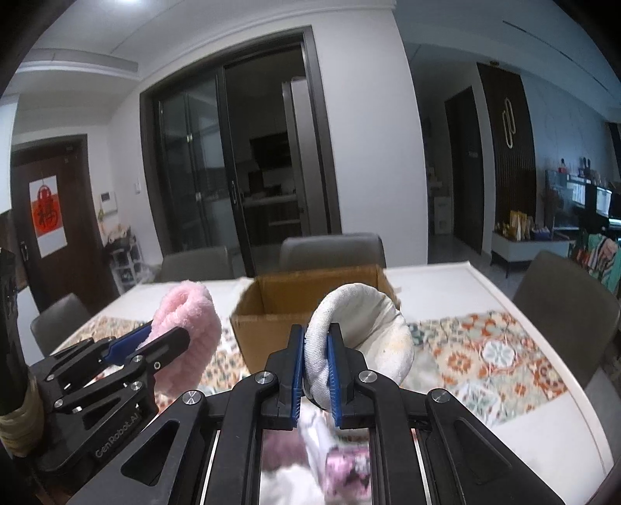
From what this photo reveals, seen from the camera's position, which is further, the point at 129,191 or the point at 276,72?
the point at 276,72

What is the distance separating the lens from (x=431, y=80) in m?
2.266

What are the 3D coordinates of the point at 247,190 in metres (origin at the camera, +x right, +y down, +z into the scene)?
(-1.099, -1.268, 3.698)

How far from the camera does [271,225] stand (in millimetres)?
3530

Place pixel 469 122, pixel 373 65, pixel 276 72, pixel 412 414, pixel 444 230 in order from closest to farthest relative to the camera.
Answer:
pixel 412 414 → pixel 373 65 → pixel 276 72 → pixel 469 122 → pixel 444 230

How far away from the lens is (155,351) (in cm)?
11.0

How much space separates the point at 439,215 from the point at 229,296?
3.378 m

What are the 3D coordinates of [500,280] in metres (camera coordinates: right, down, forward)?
(1.818, 0.127, 1.805)

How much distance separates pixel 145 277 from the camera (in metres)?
1.732

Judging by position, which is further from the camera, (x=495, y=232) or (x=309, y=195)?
(x=495, y=232)

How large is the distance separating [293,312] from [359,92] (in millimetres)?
1413

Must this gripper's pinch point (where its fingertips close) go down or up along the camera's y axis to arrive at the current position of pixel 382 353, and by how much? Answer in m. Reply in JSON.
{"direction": "down", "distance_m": 0.019}

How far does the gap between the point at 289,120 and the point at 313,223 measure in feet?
2.694

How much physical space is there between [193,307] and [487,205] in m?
2.935

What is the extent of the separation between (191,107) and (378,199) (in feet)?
5.331

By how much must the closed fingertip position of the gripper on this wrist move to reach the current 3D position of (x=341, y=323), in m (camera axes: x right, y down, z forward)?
(0.015, -0.004, 0.009)

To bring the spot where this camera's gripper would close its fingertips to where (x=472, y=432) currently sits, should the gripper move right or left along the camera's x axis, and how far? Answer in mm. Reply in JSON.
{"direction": "right", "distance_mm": 47}

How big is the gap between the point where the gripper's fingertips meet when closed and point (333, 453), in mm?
212

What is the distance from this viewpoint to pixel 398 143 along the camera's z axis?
127.7 centimetres

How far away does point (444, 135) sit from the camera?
2777mm

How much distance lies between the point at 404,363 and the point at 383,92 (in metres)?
1.582

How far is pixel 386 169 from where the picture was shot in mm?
1353

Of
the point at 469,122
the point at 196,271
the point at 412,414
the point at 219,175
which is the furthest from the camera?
the point at 469,122

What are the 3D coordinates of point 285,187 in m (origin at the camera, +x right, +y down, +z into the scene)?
(-0.454, -1.266, 3.626)

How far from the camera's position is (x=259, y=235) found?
360.6cm

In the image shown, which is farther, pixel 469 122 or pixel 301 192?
pixel 469 122

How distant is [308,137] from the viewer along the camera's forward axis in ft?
4.864
